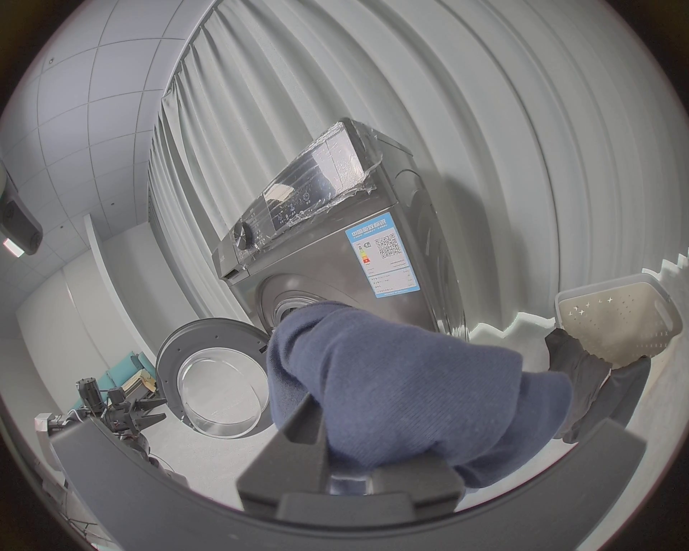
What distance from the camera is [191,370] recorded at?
0.421 meters

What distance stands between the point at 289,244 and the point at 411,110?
704 mm

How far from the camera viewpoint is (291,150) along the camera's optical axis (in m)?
0.746

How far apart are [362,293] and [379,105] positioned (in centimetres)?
70.0

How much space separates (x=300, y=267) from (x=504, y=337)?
913 mm

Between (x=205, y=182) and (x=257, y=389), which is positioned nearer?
(x=257, y=389)

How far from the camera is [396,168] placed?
0.828 ft

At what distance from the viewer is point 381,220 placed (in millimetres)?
215

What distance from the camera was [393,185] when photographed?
0.698 feet

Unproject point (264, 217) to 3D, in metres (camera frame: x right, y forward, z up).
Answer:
(-0.141, 0.306, 0.100)

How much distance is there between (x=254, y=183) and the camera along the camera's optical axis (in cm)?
96.5

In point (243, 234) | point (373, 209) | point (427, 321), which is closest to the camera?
point (373, 209)

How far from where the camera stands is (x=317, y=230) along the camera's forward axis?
10.46 inches

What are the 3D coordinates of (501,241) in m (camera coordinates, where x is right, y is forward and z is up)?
(0.596, 0.575, 0.127)

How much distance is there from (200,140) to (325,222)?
1615 millimetres

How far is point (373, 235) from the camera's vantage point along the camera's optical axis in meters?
0.229

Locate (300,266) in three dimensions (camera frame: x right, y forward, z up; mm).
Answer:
(-78, 323, 14)

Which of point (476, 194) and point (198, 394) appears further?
point (476, 194)

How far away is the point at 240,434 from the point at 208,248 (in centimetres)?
137.8

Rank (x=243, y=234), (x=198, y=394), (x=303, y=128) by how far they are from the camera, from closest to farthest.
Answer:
(x=243, y=234)
(x=198, y=394)
(x=303, y=128)

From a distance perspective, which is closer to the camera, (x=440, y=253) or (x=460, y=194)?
(x=440, y=253)

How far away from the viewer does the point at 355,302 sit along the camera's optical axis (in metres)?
0.303

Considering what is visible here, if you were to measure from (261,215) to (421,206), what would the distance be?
29.8 centimetres
